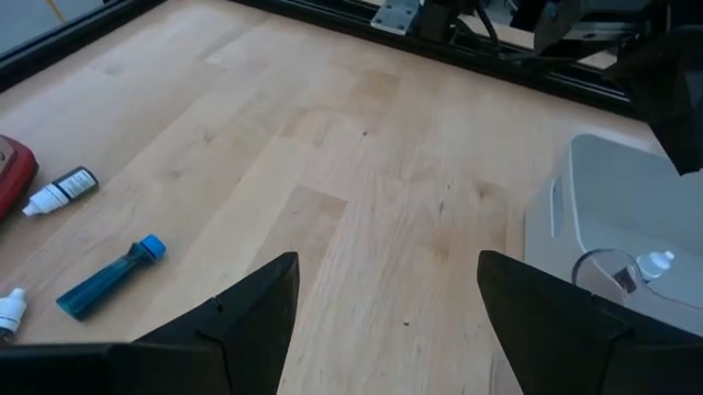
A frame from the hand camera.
Which direction, right or left, would a camera pan that heads toward the white cap at 655,261?
(A) left (B) right
-> B
Does nudging the small blue tube at 81,300 on its right side, as the camera sees it, move it closer or farther, relative to the white cap at 655,261?
(A) farther (B) closer
-> A
If a loop walks image rows from top to bottom, which of the small blue tube at 81,300 or the small bottle at 77,182 does it hit last?
(A) the small bottle (B) the small blue tube
-> B
